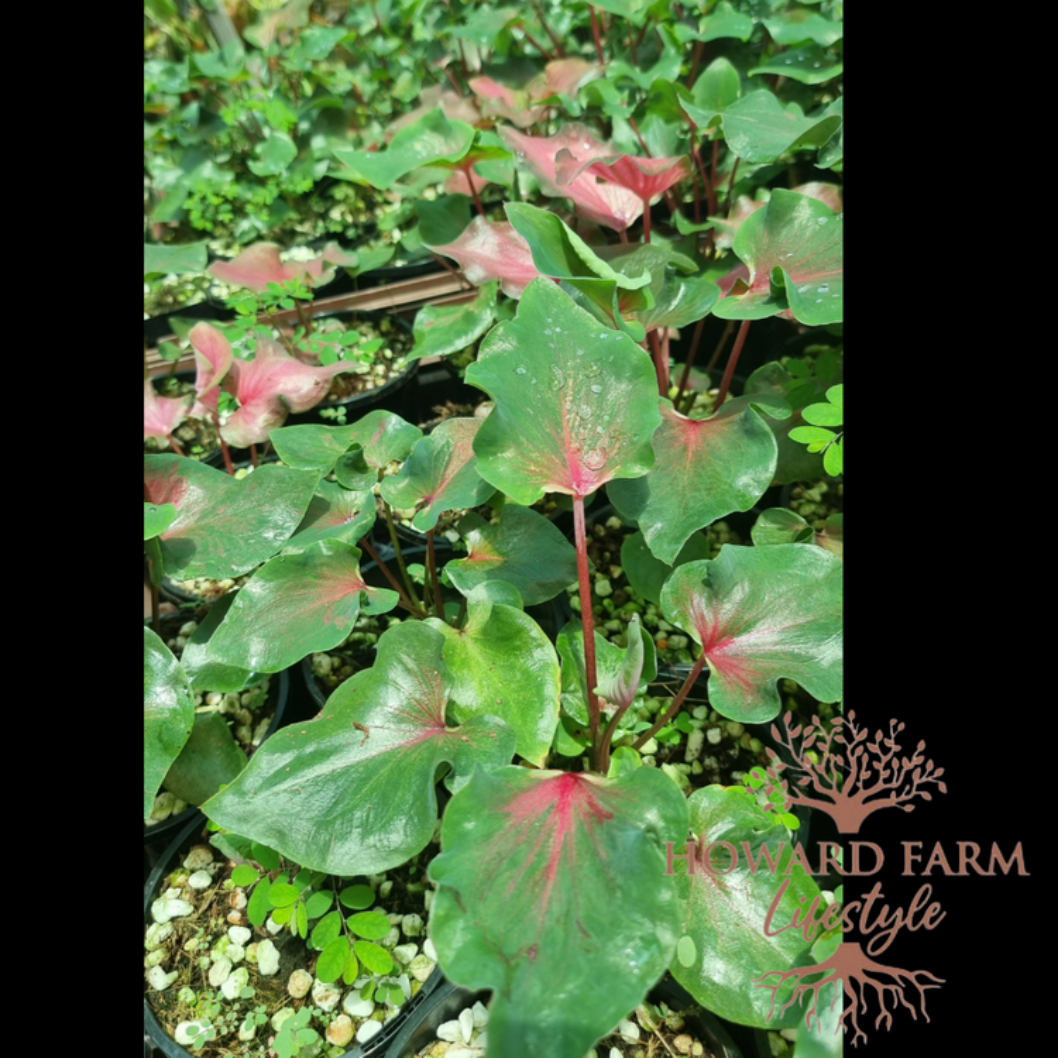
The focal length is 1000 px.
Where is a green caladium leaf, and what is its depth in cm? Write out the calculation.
Location: (364, 765)
Edge pixels: (260, 841), (452, 680)
Span in the image = sqrt((452 - 260)^2 + (841 - 680)^2) = 251 px
Actual span ≈ 11.8 cm
Depth = focal length * actual span / span in the image = 1000 * 11.8 / 251 = 47.0 cm
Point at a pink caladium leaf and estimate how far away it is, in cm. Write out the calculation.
Location: (583, 185)
Edge pixels: (501, 129), (636, 219)
Span in the image = sqrt((636 - 501)^2 + (219 - 129)^2) = 162 px
Actual span ≈ 12.2 cm
Depth = focal length * actual span / span in the image = 1000 * 12.2 / 162 = 75.3 cm
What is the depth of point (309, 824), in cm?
46.0
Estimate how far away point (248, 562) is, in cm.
57.8
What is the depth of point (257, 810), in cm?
46.1
